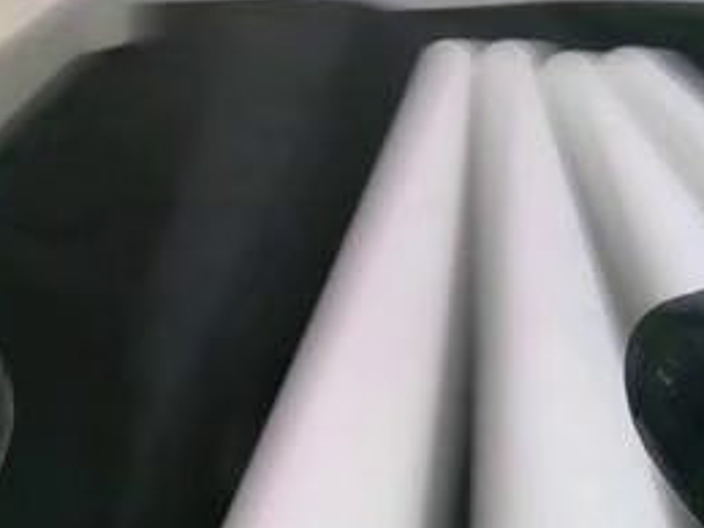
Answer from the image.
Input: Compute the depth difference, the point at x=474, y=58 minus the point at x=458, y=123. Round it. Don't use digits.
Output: three inches
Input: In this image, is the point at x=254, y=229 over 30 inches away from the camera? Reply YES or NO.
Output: NO
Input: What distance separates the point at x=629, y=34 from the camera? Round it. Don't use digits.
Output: twenty-one inches
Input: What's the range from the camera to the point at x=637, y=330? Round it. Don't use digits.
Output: four inches
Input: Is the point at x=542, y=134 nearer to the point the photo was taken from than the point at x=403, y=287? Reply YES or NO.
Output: NO
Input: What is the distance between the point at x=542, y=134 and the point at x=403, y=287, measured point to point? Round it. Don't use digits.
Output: five inches
